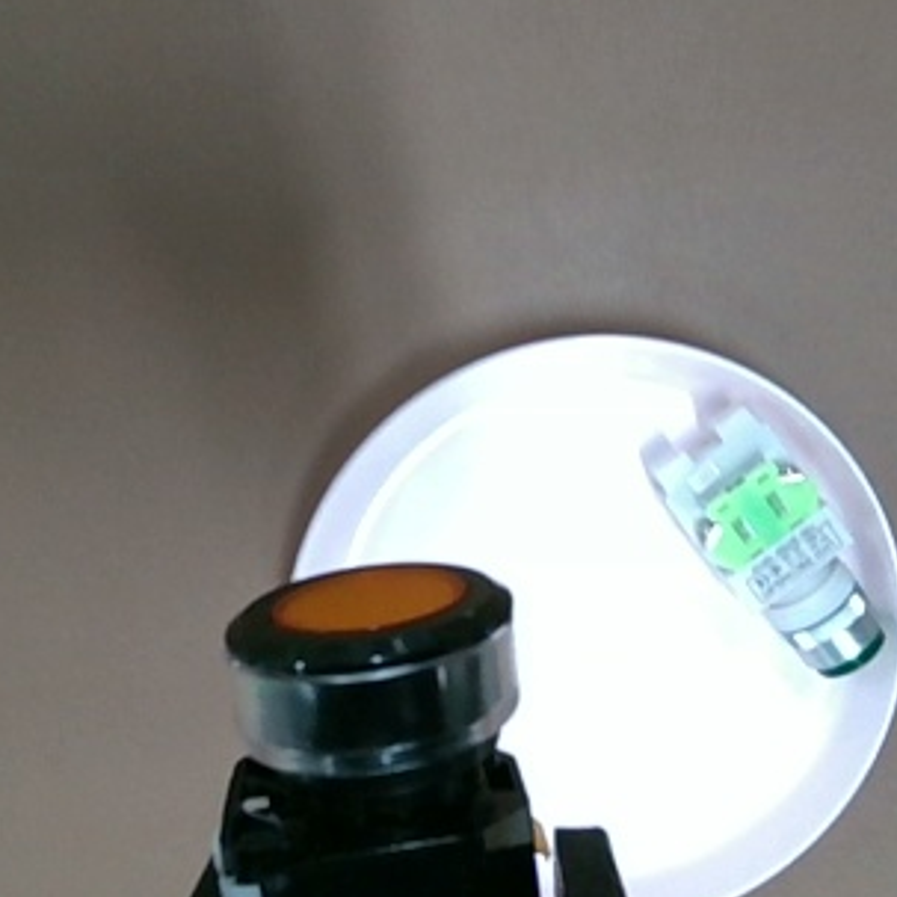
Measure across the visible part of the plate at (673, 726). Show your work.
Physical size ≈ 17.7 cm
Edges: (442, 379), (850, 795)
Size in the image = √((850 - 442)² + (795 - 379)²) = 583 px
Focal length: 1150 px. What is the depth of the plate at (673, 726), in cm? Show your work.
Depth = focal length · physical size / size in the image = 1150 · 17.7 / 583 = 34.9 cm
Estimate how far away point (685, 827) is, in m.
0.36
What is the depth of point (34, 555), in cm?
34.0
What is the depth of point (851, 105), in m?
0.33
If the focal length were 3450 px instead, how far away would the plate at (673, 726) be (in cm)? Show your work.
Depth = focal length · physical size / size in the image = 3450 · 17.7 / 583 = 104.7 cm
